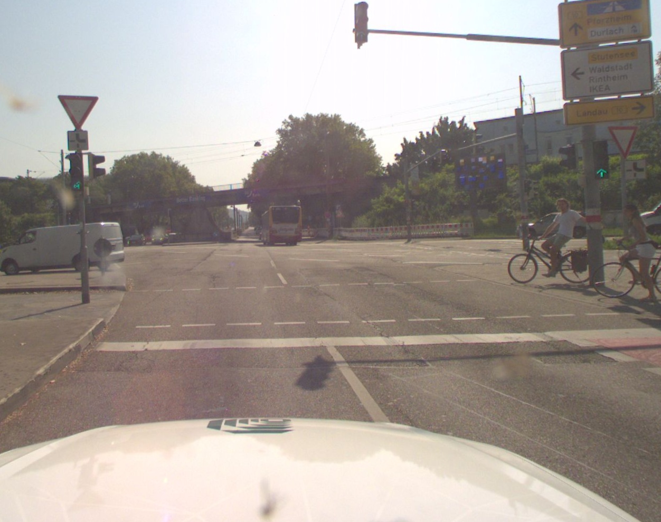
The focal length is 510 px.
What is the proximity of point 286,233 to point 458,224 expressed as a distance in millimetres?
13417

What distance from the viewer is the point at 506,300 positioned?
10.5 m

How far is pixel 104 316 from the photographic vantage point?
8626 millimetres

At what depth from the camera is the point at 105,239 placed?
15318 millimetres

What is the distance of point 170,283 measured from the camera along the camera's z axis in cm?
1454

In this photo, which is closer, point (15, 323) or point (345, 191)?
point (15, 323)

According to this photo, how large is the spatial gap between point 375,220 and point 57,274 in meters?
35.6

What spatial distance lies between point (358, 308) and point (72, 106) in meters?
7.13

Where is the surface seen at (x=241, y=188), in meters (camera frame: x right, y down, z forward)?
(-11.97, -9.24, 65.24)

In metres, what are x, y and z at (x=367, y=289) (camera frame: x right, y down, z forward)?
(0.73, 0.62, 12.14)

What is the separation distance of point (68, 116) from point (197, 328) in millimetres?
5765

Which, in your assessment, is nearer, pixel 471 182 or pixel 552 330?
pixel 552 330

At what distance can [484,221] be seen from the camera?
4310cm

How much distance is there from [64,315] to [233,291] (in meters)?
4.31

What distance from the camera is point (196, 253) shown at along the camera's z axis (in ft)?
94.9

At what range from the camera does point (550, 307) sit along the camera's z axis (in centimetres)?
963

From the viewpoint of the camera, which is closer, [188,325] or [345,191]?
[188,325]

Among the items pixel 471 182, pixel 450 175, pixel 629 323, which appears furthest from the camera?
pixel 450 175

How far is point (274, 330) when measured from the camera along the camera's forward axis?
7498mm

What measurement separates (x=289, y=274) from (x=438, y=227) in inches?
1099

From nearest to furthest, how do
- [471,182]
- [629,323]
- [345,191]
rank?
1. [629,323]
2. [471,182]
3. [345,191]

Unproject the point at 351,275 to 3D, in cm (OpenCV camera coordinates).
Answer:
(51, 42, 1575)

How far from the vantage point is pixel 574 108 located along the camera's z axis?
1171cm
